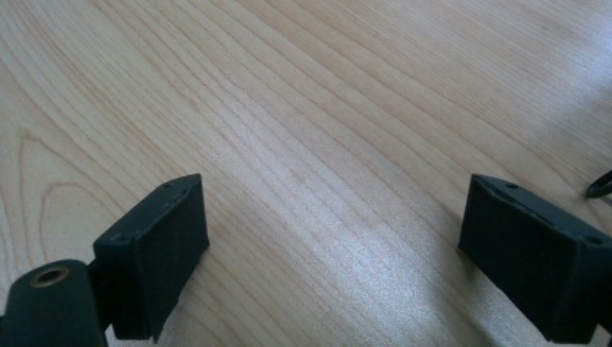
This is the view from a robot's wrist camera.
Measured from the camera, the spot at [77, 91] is thirteen centimetres away.
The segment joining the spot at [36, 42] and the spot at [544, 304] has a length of twenty-one centimetres.
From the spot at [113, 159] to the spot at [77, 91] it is four centimetres.
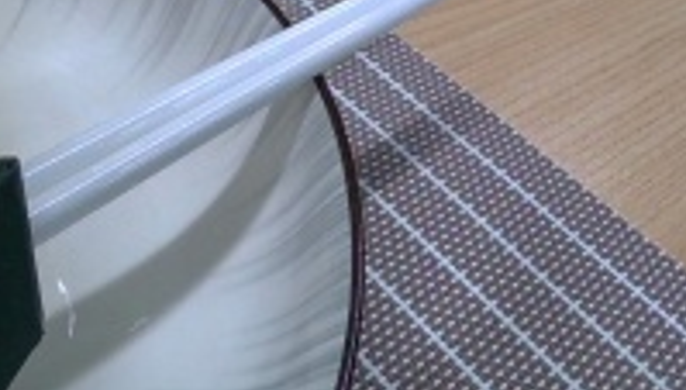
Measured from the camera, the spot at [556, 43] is nineteen centimetres away.
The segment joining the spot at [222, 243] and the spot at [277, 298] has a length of two centimetres.
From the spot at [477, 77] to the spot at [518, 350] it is seven centimetres.
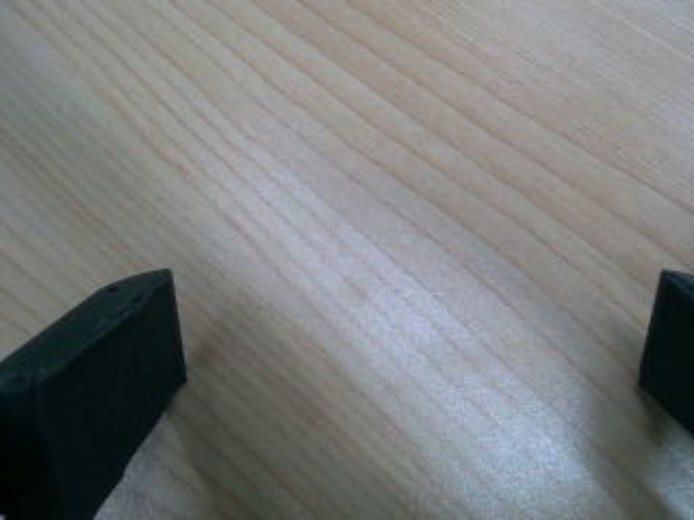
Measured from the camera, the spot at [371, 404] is nine centimetres away.
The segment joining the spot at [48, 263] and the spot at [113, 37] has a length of eight centimetres.
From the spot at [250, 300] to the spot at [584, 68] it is eleven centimetres.
